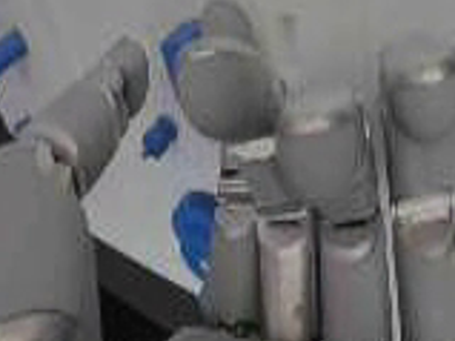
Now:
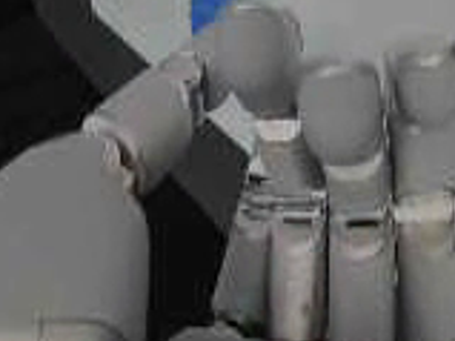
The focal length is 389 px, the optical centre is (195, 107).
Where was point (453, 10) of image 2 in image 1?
out of view
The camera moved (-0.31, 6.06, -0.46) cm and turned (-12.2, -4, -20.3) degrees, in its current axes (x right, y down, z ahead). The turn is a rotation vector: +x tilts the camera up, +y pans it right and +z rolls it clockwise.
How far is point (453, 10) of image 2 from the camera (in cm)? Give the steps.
In image 1: out of view, so can't triangulate
Estimated depth ≈ 12.9 cm
